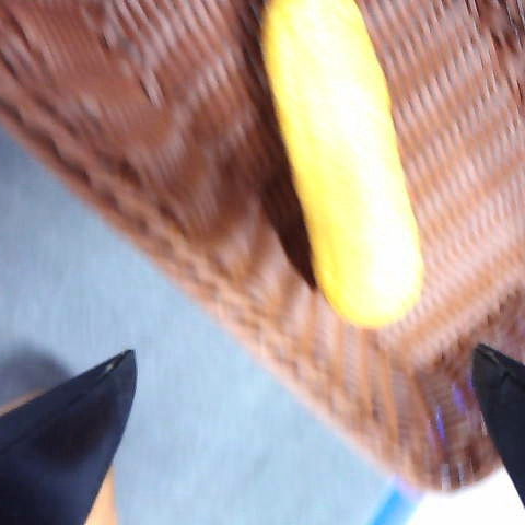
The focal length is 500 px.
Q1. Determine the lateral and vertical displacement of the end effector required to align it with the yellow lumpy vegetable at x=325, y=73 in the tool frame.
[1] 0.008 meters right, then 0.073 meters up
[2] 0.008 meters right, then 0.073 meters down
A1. [1]

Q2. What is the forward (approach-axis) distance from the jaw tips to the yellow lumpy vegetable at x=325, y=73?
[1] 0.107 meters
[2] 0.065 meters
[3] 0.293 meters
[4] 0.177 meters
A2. [1]

